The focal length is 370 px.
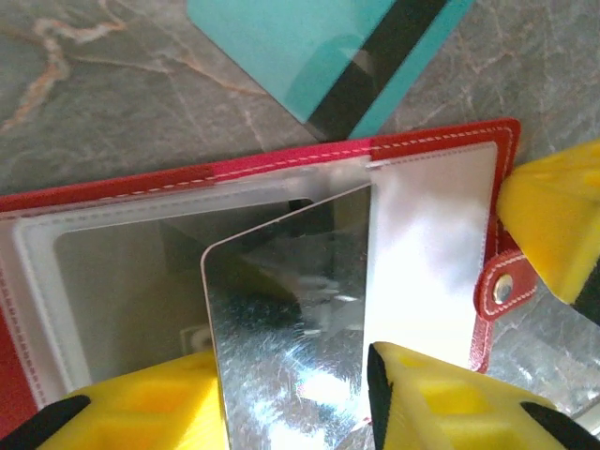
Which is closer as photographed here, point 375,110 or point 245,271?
point 245,271

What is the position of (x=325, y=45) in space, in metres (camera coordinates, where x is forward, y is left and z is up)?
(0.085, -0.007, 0.042)

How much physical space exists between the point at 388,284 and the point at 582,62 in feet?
0.34

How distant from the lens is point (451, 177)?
0.11 metres

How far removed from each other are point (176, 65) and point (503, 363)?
0.18m

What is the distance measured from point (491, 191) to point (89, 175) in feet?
0.39

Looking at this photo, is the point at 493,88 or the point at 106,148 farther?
the point at 493,88

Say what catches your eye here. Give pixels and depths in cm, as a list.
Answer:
- teal card [281, 47]: 8.2 cm
- shiny card [291, 347]: 8.6 cm
- open red card holder [141, 183]: 7.8 cm

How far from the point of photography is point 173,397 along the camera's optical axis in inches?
2.72

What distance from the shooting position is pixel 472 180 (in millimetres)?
117

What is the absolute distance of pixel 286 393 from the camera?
0.09 meters

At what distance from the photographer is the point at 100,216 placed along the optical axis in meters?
0.08

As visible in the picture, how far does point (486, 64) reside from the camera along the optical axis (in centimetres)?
10.8

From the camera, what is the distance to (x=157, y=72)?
7.3 cm

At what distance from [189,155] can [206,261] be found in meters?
0.03

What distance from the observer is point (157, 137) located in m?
0.08

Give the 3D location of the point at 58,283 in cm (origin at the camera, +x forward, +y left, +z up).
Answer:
(7.7, 5.0, -1.2)

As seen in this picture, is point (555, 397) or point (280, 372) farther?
point (555, 397)
